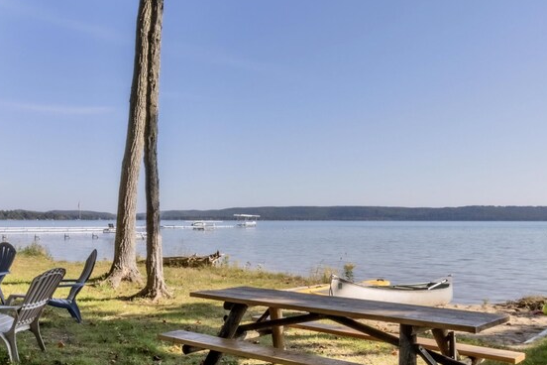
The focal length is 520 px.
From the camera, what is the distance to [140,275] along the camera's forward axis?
10.3 meters

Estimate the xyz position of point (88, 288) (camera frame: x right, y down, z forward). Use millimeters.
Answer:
(-3416, 1970, 9482)

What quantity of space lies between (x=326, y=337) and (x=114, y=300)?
3.84 metres

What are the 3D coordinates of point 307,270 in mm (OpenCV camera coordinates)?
(1337, 3563, 20735)

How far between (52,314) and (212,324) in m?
2.44

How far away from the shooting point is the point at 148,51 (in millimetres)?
9390

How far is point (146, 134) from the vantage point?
30.6 ft

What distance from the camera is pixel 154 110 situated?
30.8 feet

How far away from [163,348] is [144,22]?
19.5ft

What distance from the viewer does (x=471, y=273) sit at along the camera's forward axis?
20.4m

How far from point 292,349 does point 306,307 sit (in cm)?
257

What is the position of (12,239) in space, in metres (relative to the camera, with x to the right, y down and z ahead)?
(-12.65, 2.83, 24.96)

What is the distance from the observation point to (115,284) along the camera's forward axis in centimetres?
973

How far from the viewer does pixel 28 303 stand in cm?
506

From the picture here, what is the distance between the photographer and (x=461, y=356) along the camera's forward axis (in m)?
4.45

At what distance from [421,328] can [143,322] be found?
486 centimetres

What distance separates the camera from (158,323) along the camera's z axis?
720 centimetres
